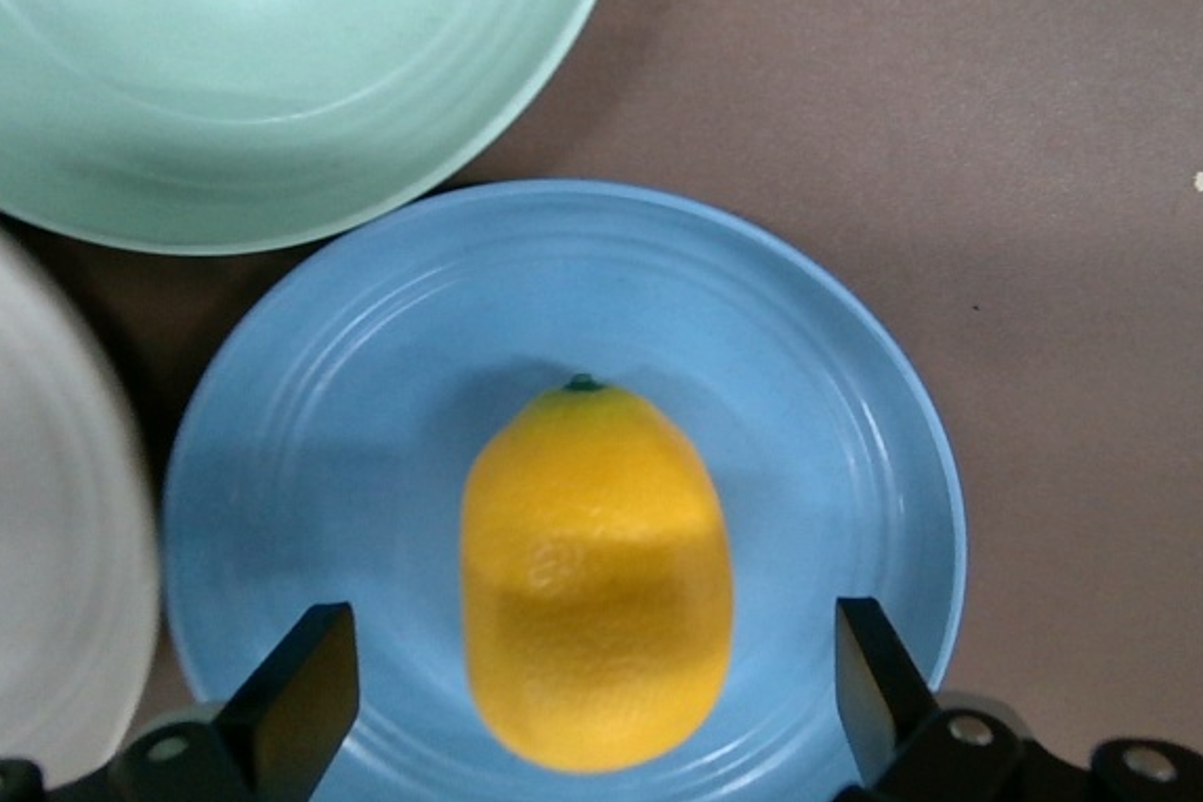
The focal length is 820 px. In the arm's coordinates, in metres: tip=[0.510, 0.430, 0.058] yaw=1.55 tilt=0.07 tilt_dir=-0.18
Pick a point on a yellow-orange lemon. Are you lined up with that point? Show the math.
Yellow-orange lemon: at (597, 578)
Going straight down, the gripper lands at: (596, 613)
Error right in the image ≈ 0.000 m
Error up in the image ≈ 0.008 m
Image right, in the arm's axes = (cos(yaw), sin(yaw)) = (cos(1.55), sin(1.55)) = (0.021, 1.000)
Image up, in the arm's axes = (-sin(yaw), cos(yaw)) = (-1.000, 0.021)
Move = error right × image right + error up × image up = 0.000 × (0.021, 1.000) + 0.008 × (-1.000, 0.021) = (-0.008, 0.000) m
Goal = tip + move = (0.510, 0.430) + (-0.008, 0.000) = (0.502, 0.430) m
Length of the move = √((-0.008)² + 0.000²) = 0.008 m
Lined up (within 0.02 m)? 0.008 < 0.02, so yes
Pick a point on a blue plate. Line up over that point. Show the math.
Blue plate: at (813, 378)
Going straight down, the gripper lands at: (596, 613)
Error right in the image ≈ 0.052 m
Error up in the image ≈ 0.035 m
Image right, in the arm's axes = (cos(yaw), sin(yaw)) = (cos(1.55), sin(1.55)) = (0.021, 1.000)
Image up, in the arm's axes = (-sin(yaw), cos(yaw)) = (-1.000, 0.021)
Move = error right × image right + error up × image up = 0.052 × (0.021, 1.000) + 0.035 × (-1.000, 0.021) = (-0.034, 0.053) m
Goal = tip + move = (0.510, 0.430) + (-0.034, 0.053) = (0.476, 0.483) m
Length of the move = √((-0.034)² + 0.053²) = 0.063 m
Lined up before the move (within 0.02 m)? 0.063 ≥ 0.02, so no
